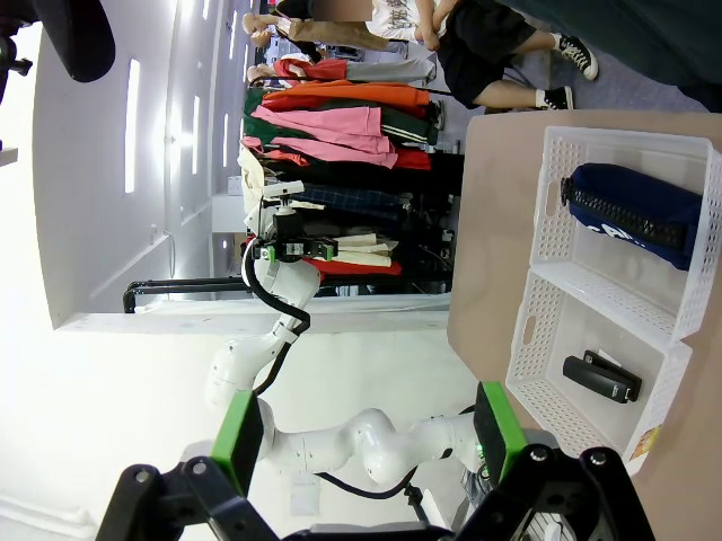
| the pouch at column 632, row 215 observed depth | 35 centimeters |
| the stapler at column 600, row 375 z distance from camera | 46 centimeters |
| range the stapler at column 600, row 375 to the pouch at column 632, row 215 | 23 centimeters |
| more remote of pixel column 167, row 249 and pixel column 246, row 363 | Pixel column 167, row 249 |
